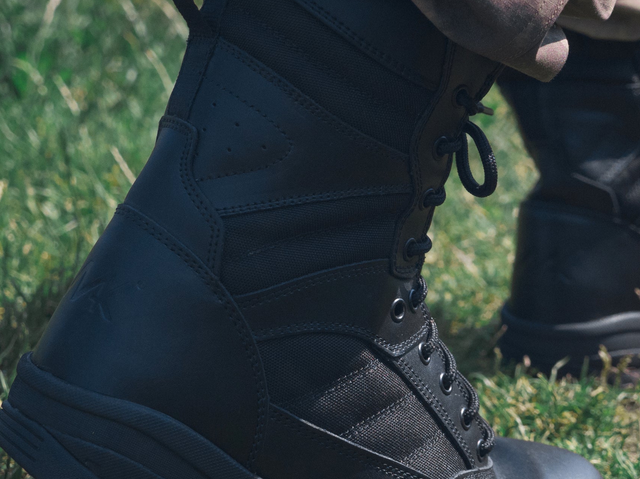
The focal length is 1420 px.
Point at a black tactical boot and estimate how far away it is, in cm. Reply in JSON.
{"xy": [299, 308], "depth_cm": 64.4}
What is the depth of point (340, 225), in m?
0.645
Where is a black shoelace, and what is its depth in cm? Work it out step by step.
Position in the image: (425, 245)
Edges: (463, 87), (478, 455)
Apparent size = √((478 - 463)² + (455 - 87)²) = 368 px
True size ≈ 17.9 cm
Depth = focal length · true size / apparent size = 1420 · 17.9 / 368 = 69.1 cm
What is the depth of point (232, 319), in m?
0.635
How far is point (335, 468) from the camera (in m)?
0.662
